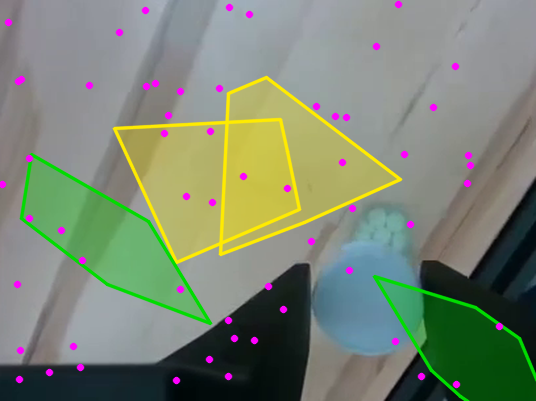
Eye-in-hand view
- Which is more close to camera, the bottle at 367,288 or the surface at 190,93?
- The bottle at 367,288
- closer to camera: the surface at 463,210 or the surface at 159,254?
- The surface at 463,210
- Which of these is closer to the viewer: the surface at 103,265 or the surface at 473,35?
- The surface at 473,35
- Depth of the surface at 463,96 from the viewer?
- 14.3 cm
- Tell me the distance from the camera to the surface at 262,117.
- 15.6 cm
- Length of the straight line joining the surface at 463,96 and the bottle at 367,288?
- 8.7 cm
